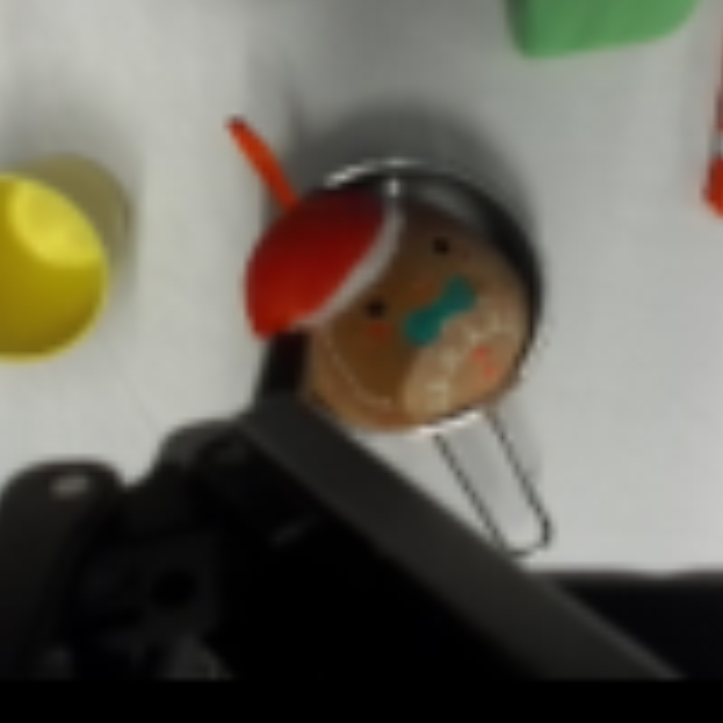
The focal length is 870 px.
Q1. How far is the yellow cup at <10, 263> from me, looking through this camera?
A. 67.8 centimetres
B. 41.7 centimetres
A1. B.

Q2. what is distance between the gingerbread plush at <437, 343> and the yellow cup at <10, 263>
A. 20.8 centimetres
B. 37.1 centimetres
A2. A.

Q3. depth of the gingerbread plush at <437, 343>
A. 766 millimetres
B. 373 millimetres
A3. B.

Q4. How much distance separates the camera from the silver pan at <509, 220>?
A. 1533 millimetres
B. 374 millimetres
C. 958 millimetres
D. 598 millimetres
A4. B.

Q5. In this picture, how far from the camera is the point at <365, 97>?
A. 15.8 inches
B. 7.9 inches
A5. A.

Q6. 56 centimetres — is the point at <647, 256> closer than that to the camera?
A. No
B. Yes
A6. B.

